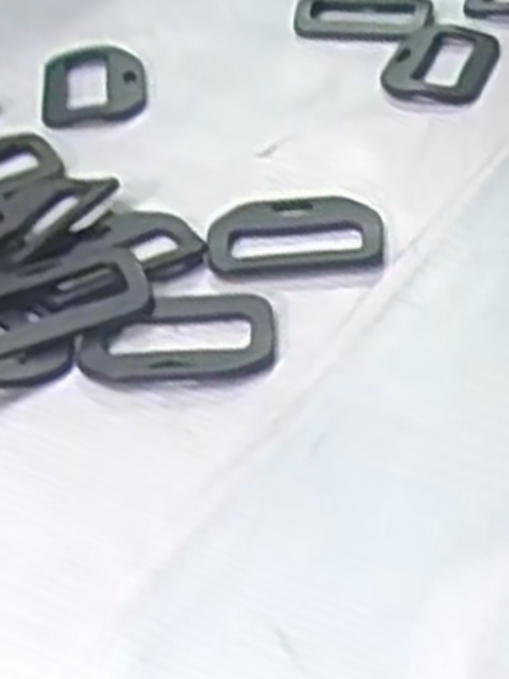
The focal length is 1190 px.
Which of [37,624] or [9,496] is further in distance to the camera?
[9,496]

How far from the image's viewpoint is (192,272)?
416 mm

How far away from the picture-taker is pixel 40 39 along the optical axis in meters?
0.57

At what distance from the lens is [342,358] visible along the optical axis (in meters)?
0.38

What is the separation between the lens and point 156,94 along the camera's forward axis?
520mm

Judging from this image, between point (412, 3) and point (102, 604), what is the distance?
0.36m

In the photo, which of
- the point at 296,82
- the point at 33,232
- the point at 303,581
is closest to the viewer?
the point at 303,581

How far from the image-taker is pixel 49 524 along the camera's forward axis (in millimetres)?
334

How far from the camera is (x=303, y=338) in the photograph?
1.266 feet

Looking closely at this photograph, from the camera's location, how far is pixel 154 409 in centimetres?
36.6

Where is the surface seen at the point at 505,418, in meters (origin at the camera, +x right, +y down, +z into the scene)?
(0.074, 0.023, 0.349)

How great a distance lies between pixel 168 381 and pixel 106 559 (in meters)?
0.07

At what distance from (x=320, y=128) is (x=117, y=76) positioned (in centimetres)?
9.3

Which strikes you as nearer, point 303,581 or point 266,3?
point 303,581

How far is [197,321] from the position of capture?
1.302 feet

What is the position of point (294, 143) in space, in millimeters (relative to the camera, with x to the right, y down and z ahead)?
(17, -76, 488)

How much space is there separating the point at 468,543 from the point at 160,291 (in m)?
0.15

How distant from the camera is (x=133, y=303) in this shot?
39.9 cm

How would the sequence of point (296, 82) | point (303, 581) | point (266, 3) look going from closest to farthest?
1. point (303, 581)
2. point (296, 82)
3. point (266, 3)

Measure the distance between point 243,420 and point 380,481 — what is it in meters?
0.05

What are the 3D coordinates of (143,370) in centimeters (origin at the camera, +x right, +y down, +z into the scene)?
(-3.4, 1.0, 37.6)

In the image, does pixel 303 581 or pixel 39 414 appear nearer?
pixel 303 581

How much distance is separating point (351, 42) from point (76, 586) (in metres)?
0.32
